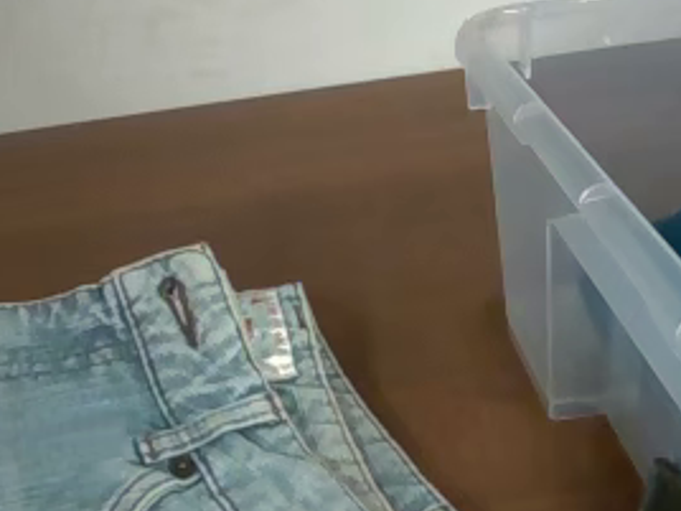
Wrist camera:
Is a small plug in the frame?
no

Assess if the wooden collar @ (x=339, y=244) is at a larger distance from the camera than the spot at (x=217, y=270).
I can't answer that: there isn't a wooden collar in the photo.

